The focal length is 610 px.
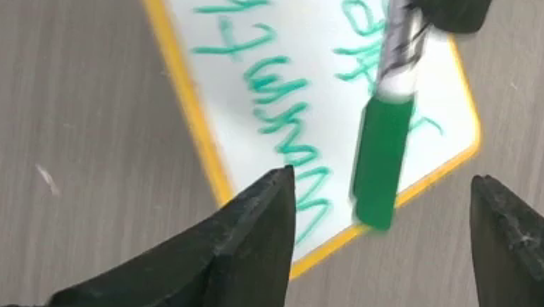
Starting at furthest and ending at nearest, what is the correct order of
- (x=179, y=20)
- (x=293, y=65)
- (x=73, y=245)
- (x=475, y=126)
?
(x=73, y=245), (x=475, y=126), (x=293, y=65), (x=179, y=20)

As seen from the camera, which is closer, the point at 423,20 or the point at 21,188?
the point at 423,20

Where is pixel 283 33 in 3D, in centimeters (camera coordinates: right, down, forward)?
(0.7, -6.0, 30.2)

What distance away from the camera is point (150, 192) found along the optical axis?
0.465m

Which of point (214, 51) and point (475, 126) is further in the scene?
point (475, 126)

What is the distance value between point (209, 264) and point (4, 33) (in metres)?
0.426

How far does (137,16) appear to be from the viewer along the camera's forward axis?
1.475 ft

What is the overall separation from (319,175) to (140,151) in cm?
19.9

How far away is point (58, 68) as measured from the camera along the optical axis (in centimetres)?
46.3

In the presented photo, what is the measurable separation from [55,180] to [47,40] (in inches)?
3.96

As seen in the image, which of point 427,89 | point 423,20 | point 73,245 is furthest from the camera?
point 73,245

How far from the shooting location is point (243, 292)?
99 mm

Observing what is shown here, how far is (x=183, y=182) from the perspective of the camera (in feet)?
1.510

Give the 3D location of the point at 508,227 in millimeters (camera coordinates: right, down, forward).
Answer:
(40, 13, 99)

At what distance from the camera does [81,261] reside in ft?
1.576

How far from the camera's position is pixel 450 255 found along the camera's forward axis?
43.7cm

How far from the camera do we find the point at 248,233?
0.104 meters

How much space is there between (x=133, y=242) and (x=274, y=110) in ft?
0.735

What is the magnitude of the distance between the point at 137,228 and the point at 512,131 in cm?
28.0

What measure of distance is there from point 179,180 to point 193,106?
202mm

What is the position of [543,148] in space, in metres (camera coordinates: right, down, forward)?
(0.196, -0.003, 0.415)

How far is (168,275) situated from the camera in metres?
0.088

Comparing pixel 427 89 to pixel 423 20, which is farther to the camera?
pixel 427 89
